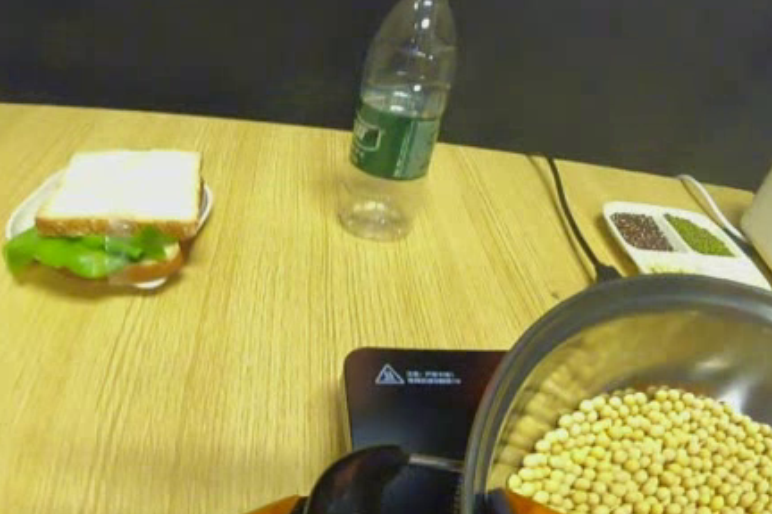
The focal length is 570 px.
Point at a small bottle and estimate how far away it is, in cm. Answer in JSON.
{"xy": [413, 47], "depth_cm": 35.3}
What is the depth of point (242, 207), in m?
0.454
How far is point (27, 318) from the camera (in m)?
0.301
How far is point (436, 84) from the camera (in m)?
0.370
